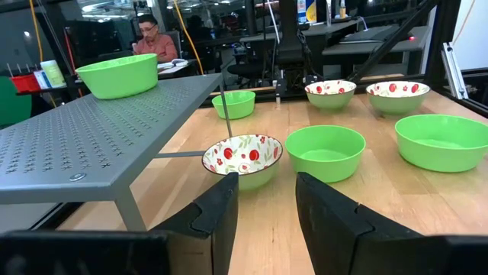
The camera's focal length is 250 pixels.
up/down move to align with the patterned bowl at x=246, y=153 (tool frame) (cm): 11.2 down
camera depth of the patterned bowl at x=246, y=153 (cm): 42.7
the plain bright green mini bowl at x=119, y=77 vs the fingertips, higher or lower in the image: higher
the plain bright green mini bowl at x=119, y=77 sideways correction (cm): 19.0 left
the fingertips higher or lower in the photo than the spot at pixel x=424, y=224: higher
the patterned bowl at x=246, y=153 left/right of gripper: left
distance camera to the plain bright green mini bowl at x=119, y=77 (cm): 34.7
